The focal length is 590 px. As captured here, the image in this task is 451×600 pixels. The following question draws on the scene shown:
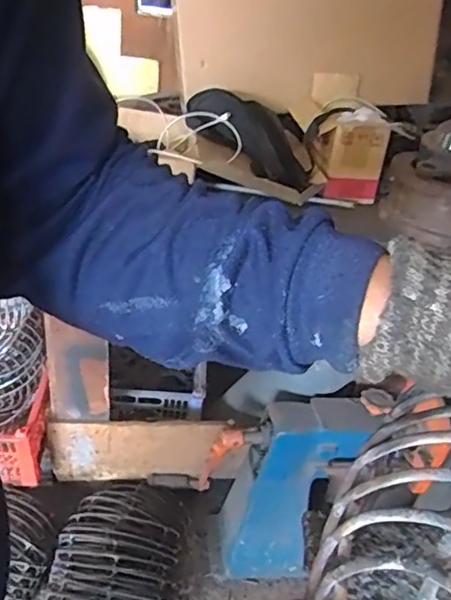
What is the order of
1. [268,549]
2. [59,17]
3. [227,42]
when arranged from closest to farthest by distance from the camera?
1. [59,17]
2. [268,549]
3. [227,42]

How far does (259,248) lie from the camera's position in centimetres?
27.7

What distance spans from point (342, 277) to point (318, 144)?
951 millimetres

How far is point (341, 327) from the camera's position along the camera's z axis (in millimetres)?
260

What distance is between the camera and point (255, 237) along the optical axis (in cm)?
27.8

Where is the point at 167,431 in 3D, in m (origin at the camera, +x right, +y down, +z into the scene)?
(-0.129, 0.292, 1.271)

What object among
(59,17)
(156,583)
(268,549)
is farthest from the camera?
(268,549)

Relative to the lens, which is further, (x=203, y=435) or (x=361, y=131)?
(x=203, y=435)

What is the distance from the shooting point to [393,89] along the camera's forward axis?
1.364m

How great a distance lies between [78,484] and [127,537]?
246 mm

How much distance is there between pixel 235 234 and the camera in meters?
0.284

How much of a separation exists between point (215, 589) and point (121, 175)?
1.178 metres

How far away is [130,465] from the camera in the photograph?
132.3 centimetres

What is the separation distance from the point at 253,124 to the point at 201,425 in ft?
2.074

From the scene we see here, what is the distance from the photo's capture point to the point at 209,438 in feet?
4.196

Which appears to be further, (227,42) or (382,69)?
(227,42)

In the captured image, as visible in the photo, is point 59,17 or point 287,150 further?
point 287,150

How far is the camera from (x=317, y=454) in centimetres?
114.5

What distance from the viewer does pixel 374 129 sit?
1102mm

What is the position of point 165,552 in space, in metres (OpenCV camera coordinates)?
(-0.123, 0.519, 1.161)

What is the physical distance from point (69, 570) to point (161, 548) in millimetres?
189

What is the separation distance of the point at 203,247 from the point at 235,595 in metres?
1.164

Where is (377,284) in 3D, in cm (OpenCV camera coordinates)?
(6.6, -0.6, 25.7)
